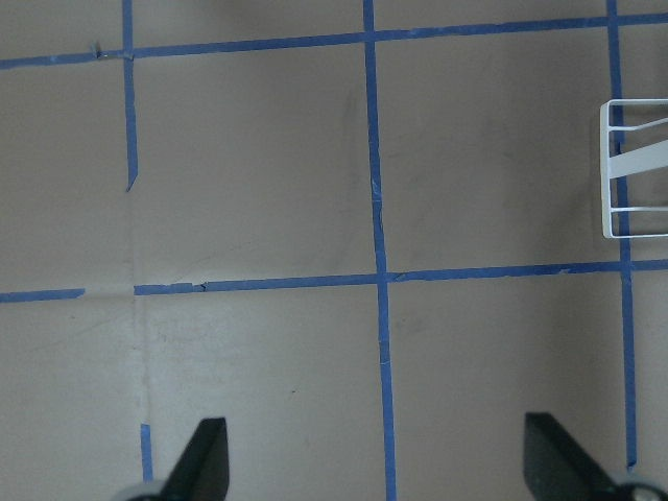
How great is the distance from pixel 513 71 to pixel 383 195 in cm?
17.4

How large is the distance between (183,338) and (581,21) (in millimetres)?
502

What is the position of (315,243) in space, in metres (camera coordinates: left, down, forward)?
(0.020, -0.007, 0.483)

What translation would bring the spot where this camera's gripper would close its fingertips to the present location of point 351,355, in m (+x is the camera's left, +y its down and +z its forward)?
(-0.003, 0.047, 0.324)

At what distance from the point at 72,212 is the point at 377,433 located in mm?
379

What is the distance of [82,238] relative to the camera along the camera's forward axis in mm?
491

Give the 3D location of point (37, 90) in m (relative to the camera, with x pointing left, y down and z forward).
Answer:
(0.303, -0.163, 0.490)

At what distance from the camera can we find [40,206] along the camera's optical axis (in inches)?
19.37

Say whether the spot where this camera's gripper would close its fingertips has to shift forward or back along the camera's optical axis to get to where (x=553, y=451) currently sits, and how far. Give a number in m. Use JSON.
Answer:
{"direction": "back", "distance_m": 0.036}

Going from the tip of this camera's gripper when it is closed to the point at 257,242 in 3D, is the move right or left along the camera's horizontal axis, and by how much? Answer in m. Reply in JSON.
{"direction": "left", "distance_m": 0.091}

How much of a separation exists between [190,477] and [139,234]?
0.416 metres

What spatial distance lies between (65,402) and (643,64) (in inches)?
26.27

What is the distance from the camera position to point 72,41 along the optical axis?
0.488 metres

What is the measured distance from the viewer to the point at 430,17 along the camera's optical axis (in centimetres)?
47.5

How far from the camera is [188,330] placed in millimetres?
489

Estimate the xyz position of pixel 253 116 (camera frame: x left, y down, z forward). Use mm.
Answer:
(83, -134, 483)

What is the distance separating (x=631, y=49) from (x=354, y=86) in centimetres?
27.1

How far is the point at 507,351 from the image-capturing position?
1.569ft

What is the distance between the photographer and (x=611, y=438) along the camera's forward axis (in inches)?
18.74

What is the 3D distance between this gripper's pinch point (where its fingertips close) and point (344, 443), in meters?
0.353

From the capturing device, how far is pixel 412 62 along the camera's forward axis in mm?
477

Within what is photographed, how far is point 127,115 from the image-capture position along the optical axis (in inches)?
19.18
